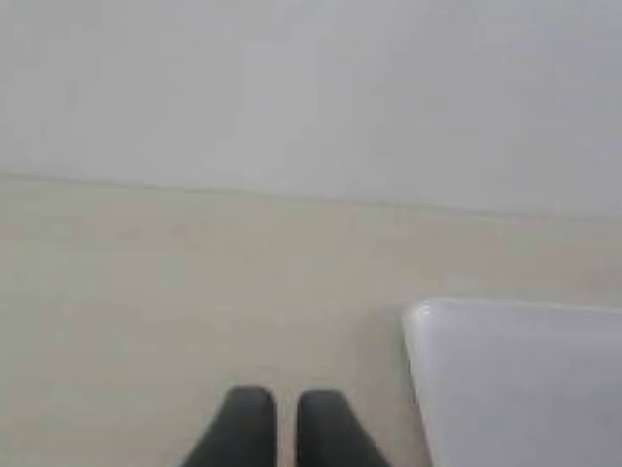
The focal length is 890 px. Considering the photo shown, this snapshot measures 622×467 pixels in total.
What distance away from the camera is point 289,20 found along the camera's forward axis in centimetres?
62.3

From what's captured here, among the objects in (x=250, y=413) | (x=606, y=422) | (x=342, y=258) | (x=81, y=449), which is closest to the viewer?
(x=250, y=413)

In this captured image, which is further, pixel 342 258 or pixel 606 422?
pixel 342 258

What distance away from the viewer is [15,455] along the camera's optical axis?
40.6 cm

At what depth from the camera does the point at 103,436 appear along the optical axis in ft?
1.387

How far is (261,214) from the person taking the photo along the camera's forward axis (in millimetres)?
659

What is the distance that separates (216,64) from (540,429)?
0.335 m

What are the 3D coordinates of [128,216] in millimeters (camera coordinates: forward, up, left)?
(636, 12, 130)

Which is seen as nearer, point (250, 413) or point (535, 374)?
point (250, 413)

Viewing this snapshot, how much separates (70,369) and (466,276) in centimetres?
27.0

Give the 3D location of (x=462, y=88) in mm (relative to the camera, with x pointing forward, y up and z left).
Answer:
(652, 105, -109)

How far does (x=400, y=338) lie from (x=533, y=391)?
81 millimetres

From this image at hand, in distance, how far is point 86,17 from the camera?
616mm

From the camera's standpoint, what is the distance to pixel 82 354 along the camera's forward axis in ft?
1.576

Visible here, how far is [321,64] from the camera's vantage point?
0.639 m

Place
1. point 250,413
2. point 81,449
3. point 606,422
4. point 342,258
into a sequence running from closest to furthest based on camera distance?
point 250,413
point 81,449
point 606,422
point 342,258

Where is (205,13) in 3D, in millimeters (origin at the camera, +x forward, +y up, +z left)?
(618, 151, 73)

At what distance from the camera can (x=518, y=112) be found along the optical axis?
66.2 cm

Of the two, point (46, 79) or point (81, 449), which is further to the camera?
point (46, 79)

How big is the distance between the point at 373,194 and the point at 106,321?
25.8cm

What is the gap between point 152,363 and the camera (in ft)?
1.570

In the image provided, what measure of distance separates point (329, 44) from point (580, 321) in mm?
253

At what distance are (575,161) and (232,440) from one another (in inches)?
24.76
